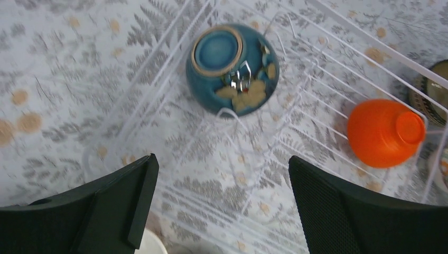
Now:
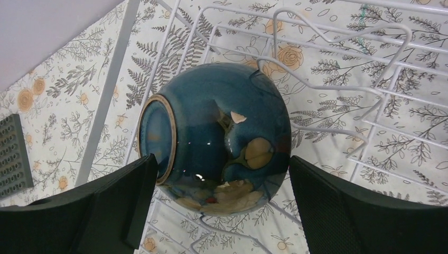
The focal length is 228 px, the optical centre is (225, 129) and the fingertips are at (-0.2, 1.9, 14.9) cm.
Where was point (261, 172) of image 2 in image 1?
[271, 80]
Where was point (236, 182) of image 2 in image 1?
[262, 82]
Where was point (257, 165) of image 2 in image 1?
[271, 75]
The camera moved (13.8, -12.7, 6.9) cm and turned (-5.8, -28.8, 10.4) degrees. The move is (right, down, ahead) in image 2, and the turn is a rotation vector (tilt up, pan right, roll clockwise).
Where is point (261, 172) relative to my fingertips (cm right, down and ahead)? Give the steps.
Match in image 1: (271, 80)
Lens distortion: small
Without the rotation = (271, 80) rotated by (5.8, 28.8, -10.4) degrees = (405, 15)
Disparity in y = 15 - 172 = -157 px
Pixels from centre = 15 - 129 = -114 px
Depth = (focal length * move down - pixels from centre * move ahead) / disparity = (228 * (-12.7) - (-114) * 6.9) / (-157) = (-2895.6 - (-786.6)) / (-157) = -2109 / (-157) = 13.4 cm
Right of the camera = (x - centre x) * depth / focal length = (261 - 225) * 13.4 / 228 = 2.1 cm
Down from the camera = (y - centre y) * depth / focal length = (172 - 129) * 13.4 / 228 = 2.5 cm
From the fingertips = (right, down, depth) - fingertips = (2.1, 2.5, 13.4) - (-0.2, 1.9, 14.9) = (2.3, 0.6, -1.5) cm
Would the fingertips close on that exact spot? maybe
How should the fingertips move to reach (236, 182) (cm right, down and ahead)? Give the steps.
Match in image 1: (262, 82)
Lens distortion: small
Without the rotation = (262, 82) rotated by (5.8, 28.8, -10.4) degrees = (391, 22)
Disparity in y = 22 - 182 = -160 px
Pixels from centre = 22 - 129 = -107 px
Depth = (focal length * move down - pixels from centre * move ahead) / disparity = (228 * (-12.7) - (-107) * 6.9) / (-160) = (-2895.6 - (-738.3)) / (-160) = -2157.3 / (-160) = 13.5 cm
Right of the camera = (x - centre x) * depth / focal length = (236 - 225) * 13.5 / 228 = 0.7 cm
Down from the camera = (y - centre y) * depth / focal length = (182 - 129) * 13.5 / 228 = 3.1 cm
From the fingertips = (right, down, depth) - fingertips = (0.7, 3.1, 13.5) - (-0.2, 1.9, 14.9) = (0.9, 1.2, -1.4) cm
Would the fingertips close on that exact spot? yes
